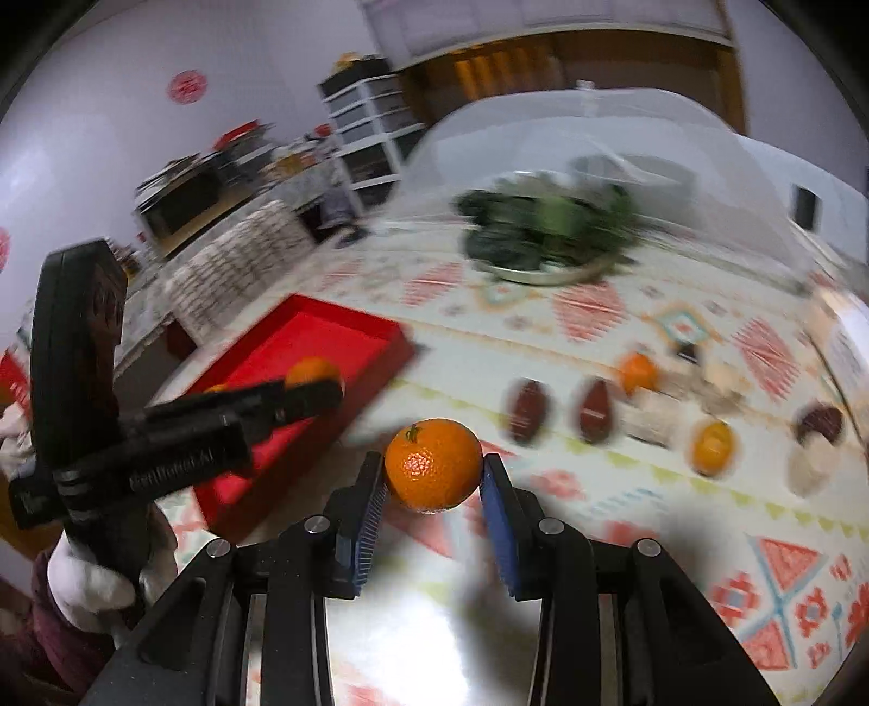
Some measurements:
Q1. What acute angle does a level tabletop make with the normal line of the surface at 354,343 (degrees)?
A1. approx. 87°

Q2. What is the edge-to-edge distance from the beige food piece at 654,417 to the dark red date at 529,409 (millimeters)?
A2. approx. 50mm

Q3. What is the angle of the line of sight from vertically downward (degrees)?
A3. approx. 50°

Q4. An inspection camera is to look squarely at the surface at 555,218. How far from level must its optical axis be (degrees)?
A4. approx. 56°

